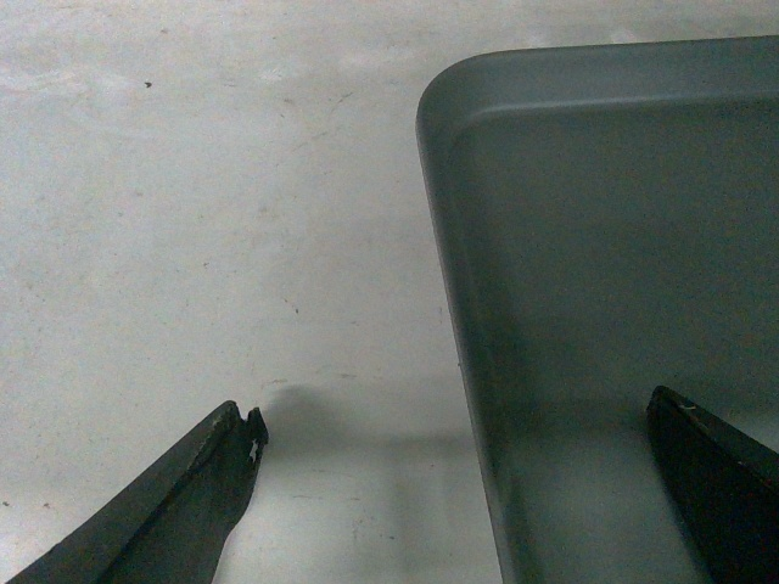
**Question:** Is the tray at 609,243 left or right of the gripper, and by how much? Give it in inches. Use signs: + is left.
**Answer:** -1.9

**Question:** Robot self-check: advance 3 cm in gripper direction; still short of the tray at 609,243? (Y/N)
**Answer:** Y

